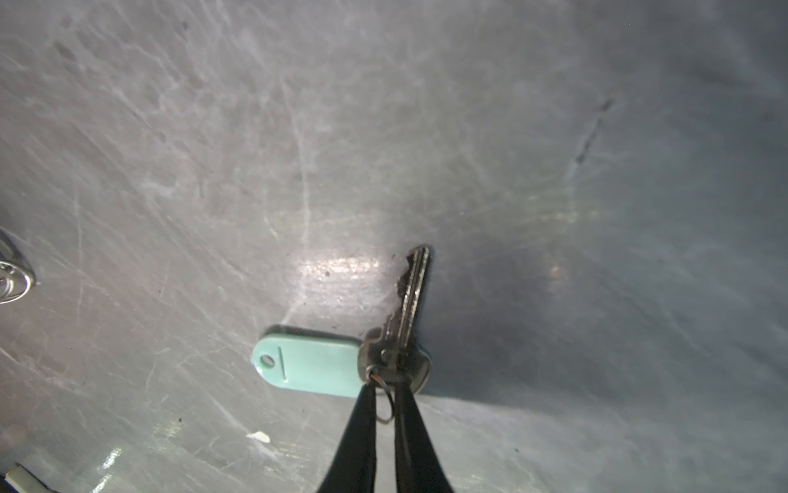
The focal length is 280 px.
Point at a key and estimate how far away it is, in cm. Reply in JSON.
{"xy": [390, 350], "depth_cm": 9.3}
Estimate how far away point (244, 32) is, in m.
0.070
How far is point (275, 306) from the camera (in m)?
0.102
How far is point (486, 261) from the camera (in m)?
0.076
